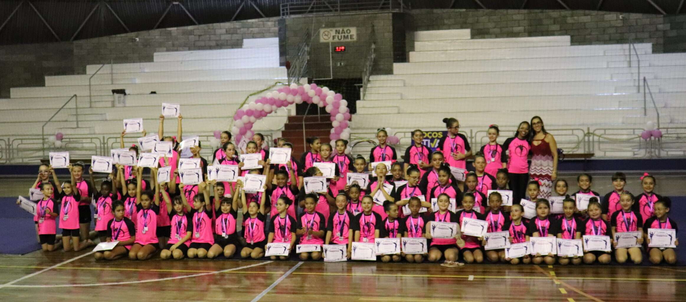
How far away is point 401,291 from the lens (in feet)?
22.6

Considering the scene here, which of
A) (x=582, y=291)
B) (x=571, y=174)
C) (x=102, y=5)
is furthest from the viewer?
(x=102, y=5)

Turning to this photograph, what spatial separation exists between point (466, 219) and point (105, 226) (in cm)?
497

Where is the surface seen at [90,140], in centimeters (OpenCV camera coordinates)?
(-714, -29, 1889)

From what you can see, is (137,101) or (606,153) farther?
(137,101)

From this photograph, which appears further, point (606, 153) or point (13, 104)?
point (13, 104)

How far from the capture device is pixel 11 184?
16.0m

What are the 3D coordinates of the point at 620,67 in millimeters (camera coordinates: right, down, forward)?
(7563, -2283, 18250)

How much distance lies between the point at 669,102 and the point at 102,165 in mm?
14263

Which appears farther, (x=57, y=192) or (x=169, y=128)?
(x=169, y=128)

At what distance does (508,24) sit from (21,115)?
49.2 feet

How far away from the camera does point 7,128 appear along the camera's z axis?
19828mm

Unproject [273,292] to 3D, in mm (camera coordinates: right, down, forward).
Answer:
(-722, 1466, 6930)

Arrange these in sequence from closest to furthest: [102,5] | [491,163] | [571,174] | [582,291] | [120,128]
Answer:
[582,291] → [491,163] → [571,174] → [120,128] → [102,5]

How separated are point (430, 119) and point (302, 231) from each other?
376 inches

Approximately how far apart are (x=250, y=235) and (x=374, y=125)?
956 cm

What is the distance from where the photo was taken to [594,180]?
14188 millimetres

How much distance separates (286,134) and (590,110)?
7901mm

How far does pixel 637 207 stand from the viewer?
8375 millimetres

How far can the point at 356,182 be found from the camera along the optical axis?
8.92 meters

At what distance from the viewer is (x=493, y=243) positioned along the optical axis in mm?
8031

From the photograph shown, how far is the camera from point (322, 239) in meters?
8.64

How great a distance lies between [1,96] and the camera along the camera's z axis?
21.6m
